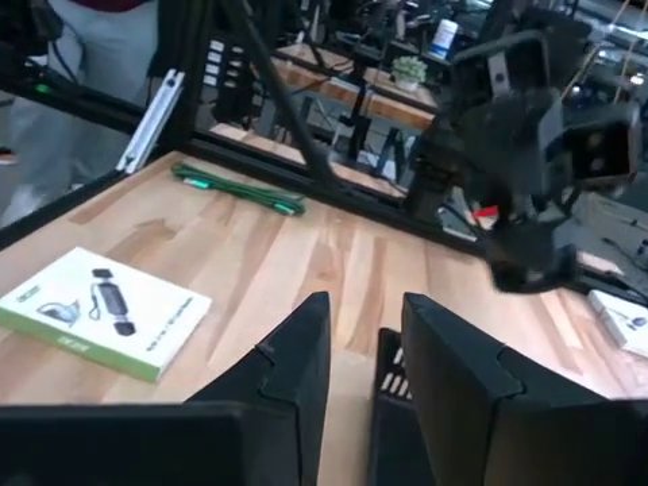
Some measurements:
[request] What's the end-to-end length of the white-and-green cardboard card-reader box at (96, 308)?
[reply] 11.7 cm
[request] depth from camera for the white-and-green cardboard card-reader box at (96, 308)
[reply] 30.2 cm
